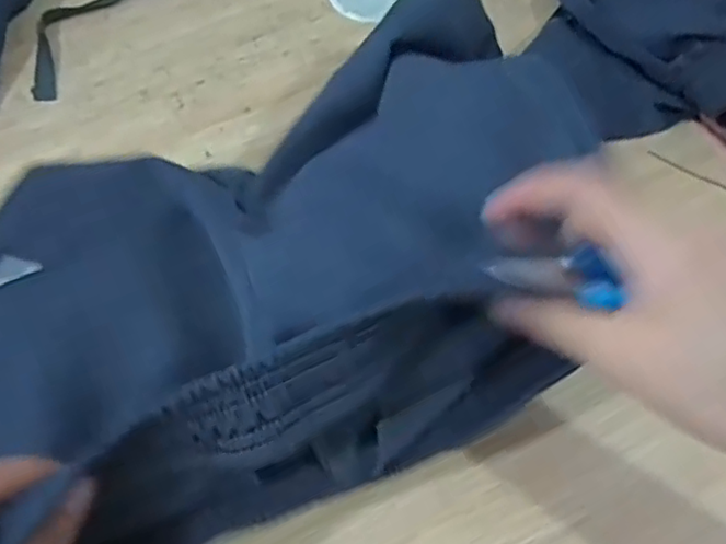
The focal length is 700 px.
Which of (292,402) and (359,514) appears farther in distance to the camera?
(359,514)

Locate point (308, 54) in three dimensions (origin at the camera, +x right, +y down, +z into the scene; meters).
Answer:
(-0.040, -0.161, 0.517)

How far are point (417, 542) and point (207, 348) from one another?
0.15 metres

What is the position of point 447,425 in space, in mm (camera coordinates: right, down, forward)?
(37, 67, 309)

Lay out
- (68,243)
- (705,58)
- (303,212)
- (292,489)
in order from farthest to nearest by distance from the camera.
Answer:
(705,58) > (68,243) > (303,212) > (292,489)

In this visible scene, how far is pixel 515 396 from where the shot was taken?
0.31m

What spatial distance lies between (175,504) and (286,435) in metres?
0.06

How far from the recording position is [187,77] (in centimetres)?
50.4

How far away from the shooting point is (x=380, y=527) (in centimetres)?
37.6

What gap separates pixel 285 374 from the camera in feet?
0.86

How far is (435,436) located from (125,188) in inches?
9.68

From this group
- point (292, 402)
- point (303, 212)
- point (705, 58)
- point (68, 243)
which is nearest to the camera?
point (292, 402)

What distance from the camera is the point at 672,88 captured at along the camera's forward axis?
0.47 meters

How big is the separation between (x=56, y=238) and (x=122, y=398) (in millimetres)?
153

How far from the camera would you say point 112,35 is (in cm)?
52.1

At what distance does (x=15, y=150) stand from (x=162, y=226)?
14.6 cm

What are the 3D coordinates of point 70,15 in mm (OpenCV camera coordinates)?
(-219, -192, 523)

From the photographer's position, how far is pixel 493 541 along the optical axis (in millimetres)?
370

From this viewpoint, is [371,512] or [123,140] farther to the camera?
[123,140]

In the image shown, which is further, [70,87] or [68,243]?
[70,87]

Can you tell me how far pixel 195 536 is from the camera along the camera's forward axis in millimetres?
278

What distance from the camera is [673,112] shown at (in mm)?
480

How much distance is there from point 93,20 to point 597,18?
1.209 ft
